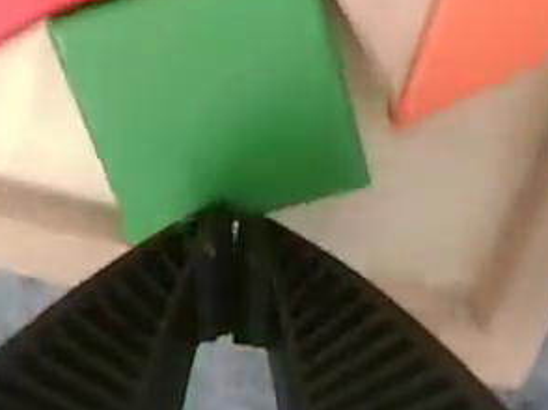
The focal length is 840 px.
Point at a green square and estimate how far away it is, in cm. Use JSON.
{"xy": [207, 81], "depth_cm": 11.5}
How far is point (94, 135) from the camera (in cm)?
11.8
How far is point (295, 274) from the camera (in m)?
0.11
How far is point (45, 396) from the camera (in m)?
0.09
